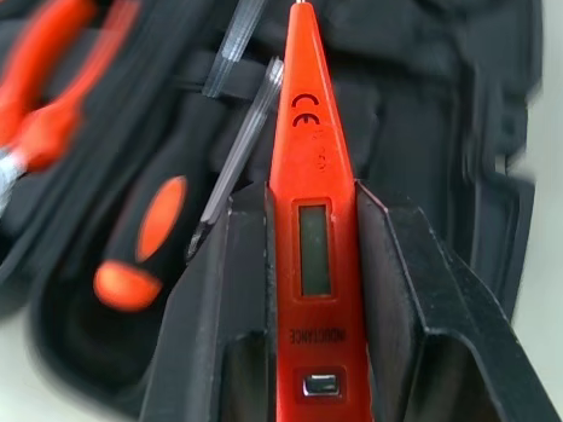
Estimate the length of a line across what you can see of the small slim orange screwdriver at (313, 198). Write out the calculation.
Real size ≈ 1.5 cm
Endpoints: (272, 200), (354, 198)
Apparent size = √((354 − 272)² + (200 − 198)²) = 82 px
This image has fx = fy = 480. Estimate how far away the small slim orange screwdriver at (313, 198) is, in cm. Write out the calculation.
Distance from the camera = focal length × real size / apparent size = 480 × 1.5 / 82 = 8.8 cm
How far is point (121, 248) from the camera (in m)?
0.15
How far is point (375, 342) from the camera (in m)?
0.08
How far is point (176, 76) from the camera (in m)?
0.19
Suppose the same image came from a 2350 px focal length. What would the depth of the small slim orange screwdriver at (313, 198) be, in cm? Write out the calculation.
Distance from the camera = focal length × real size / apparent size = 2350 × 1.5 / 82 = 43.0 cm
